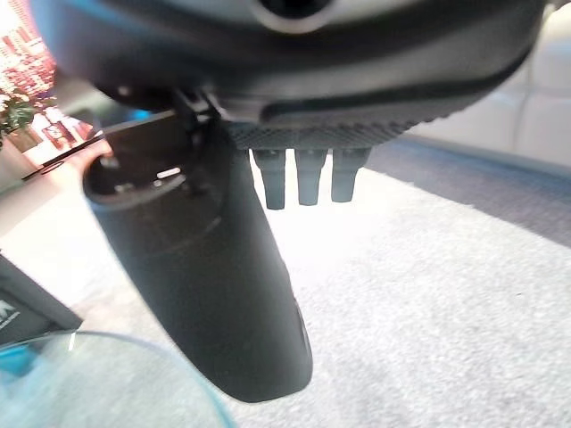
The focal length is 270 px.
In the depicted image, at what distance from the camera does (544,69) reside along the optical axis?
1.430ft

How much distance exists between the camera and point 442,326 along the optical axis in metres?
0.45

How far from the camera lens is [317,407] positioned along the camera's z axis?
0.44 meters

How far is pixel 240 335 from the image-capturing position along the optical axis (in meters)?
0.08

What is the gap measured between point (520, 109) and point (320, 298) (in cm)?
53.4

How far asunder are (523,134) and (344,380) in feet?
1.89

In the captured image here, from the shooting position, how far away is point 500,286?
0.46 meters

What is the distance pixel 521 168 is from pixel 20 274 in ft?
4.16

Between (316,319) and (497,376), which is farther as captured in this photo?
(316,319)

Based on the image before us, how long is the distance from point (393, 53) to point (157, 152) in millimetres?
51

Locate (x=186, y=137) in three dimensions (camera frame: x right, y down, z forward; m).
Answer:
(-0.022, -0.019, 0.060)

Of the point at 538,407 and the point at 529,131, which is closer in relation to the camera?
the point at 538,407

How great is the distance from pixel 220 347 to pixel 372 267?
0.56 meters

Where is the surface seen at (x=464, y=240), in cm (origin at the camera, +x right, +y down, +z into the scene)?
(36.9, 3.7, 55.7)

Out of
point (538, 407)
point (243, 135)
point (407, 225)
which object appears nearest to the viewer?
point (243, 135)

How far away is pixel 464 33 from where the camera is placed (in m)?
0.04

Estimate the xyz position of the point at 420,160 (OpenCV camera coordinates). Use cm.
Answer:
(41.1, -18.7, 82.0)

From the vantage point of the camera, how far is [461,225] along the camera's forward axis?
23.13 inches

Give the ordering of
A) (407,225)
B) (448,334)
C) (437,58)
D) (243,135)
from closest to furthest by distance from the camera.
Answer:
1. (437,58)
2. (243,135)
3. (448,334)
4. (407,225)

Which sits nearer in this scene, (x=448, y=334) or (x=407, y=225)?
(x=448, y=334)

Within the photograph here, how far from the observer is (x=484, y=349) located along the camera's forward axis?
40.3cm

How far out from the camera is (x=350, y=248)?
0.67 metres

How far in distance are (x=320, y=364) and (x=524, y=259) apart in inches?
16.13
